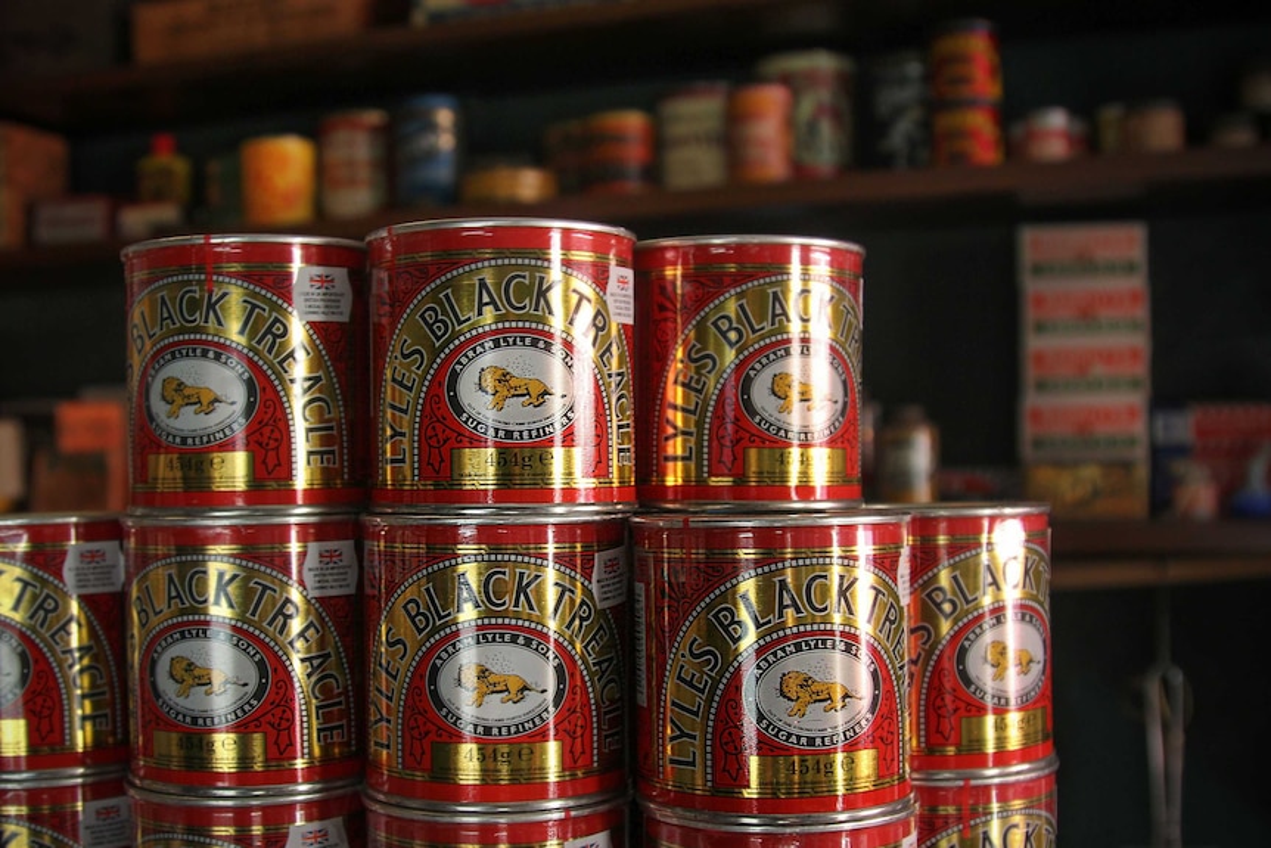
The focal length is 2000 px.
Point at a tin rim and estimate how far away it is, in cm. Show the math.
Position in the image: (764, 518)
Opposite edges: (631, 521), (906, 515)
Apparent size = sqrt((906 - 631)^2 + (521 - 515)^2) = 275 px
Real size: about 7.8 cm
Distance from the camera = focal length * real size / apparent size = 2000 * 7.8 / 275 = 56.7 cm
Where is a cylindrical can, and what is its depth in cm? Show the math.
Position in the image: (770, 661)
Opposite edges: (764, 513), (779, 811)
Apparent size = sqrt((779 - 764)^2 + (811 - 513)^2) = 298 px
Real size: about 8.4 cm
Distance from the camera = focal length * real size / apparent size = 2000 * 8.4 / 298 = 56.4 cm
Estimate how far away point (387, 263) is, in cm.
60.0
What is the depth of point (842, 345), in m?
0.614
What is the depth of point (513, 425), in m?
0.586
